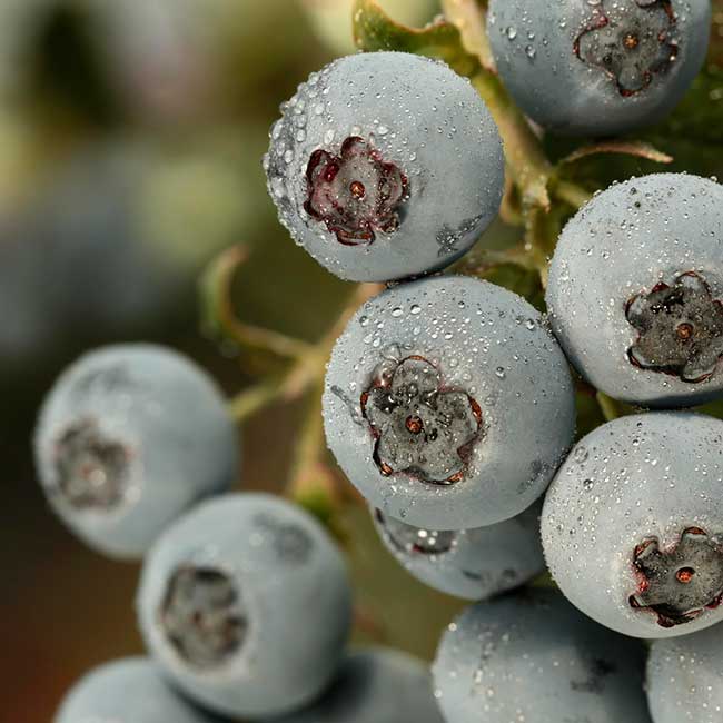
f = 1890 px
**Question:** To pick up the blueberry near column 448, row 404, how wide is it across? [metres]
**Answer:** About 0.016 meters.

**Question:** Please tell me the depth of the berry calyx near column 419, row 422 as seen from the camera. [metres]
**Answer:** About 0.117 meters.

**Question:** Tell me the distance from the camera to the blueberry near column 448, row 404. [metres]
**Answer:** About 0.116 meters.

